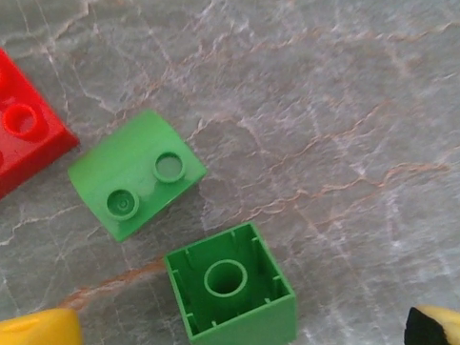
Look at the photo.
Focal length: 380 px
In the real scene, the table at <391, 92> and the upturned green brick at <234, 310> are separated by 4 inches, point to point.
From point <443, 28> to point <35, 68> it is 6 inches.
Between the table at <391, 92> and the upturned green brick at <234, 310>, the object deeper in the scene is the table.
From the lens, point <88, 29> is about 5 inches away.
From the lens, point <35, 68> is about 5 inches away.
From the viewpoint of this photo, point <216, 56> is 6 inches away.
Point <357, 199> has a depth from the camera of 6 inches.
